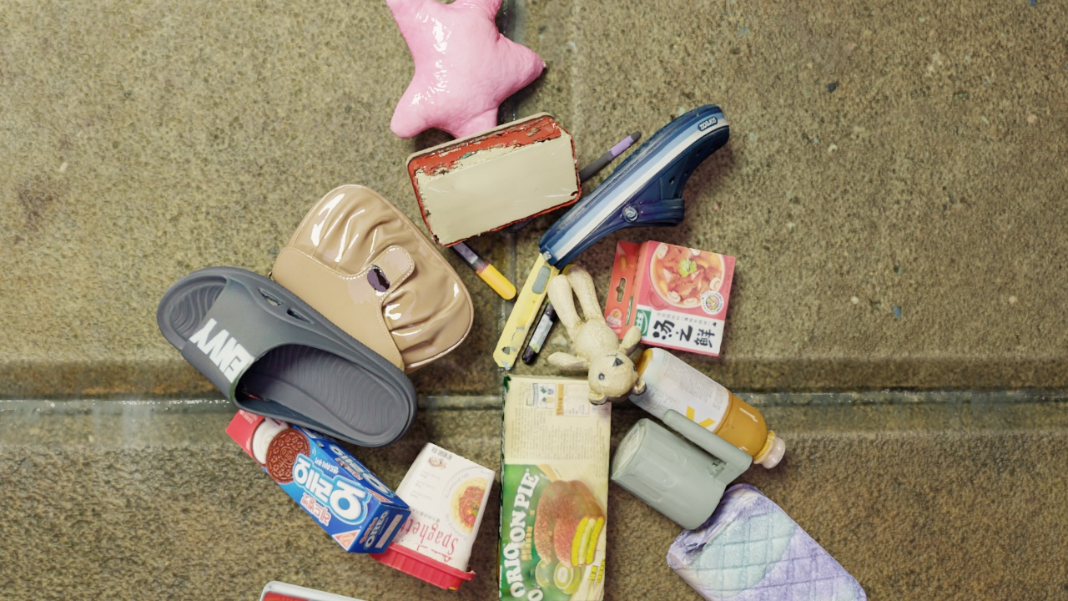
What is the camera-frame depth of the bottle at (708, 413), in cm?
84.8
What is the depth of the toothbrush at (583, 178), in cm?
85.4
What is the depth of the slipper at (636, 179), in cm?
81.7
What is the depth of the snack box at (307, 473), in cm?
75.3
